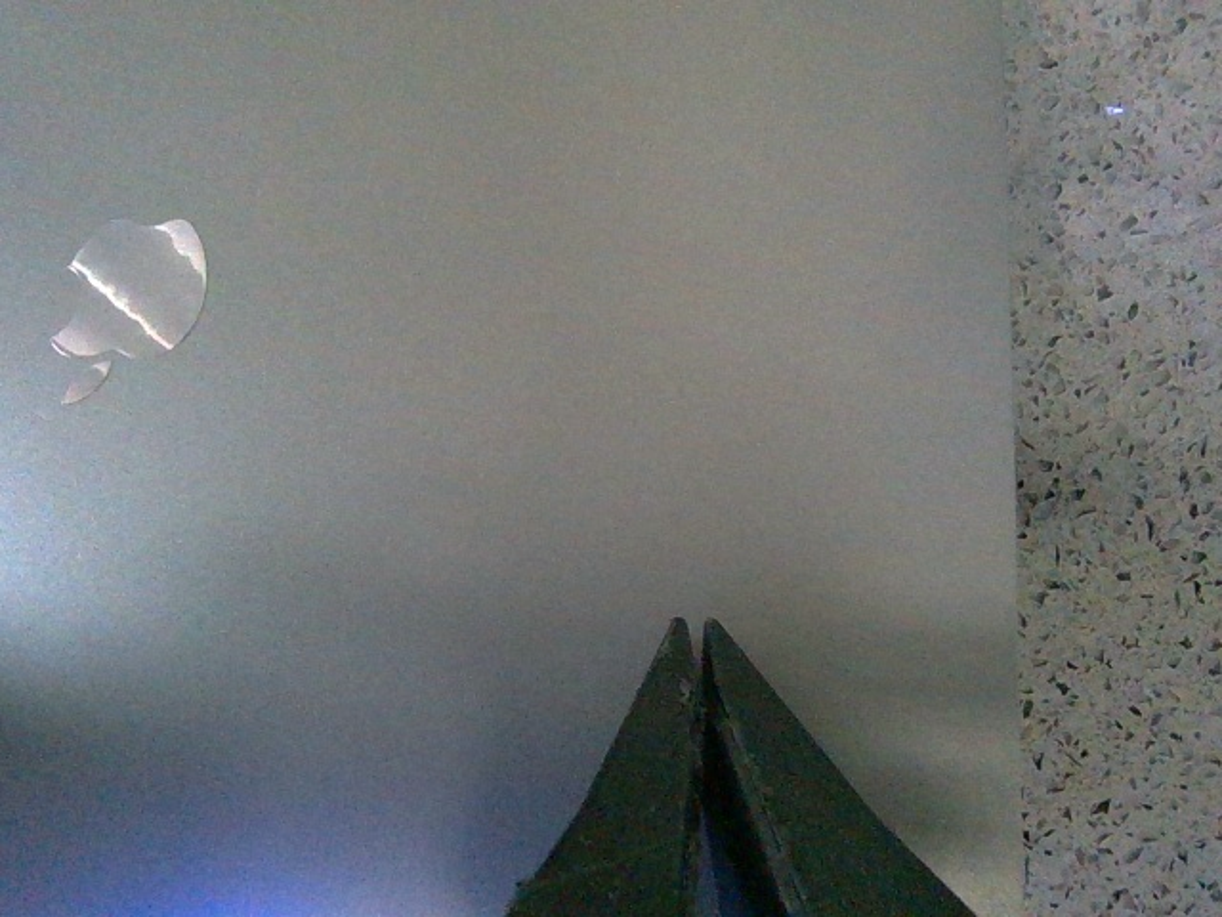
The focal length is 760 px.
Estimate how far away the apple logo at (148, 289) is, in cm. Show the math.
Physical size ≈ 2.1 cm
Endpoints: (75, 289), (205, 289)
Apparent size = 205 − 75 = 130 px
Depth = focal length × physical size / apparent size = 760 × 2.1 / 130 = 12.3 cm
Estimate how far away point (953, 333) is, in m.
0.12
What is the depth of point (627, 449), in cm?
11.0
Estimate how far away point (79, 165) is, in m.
0.12
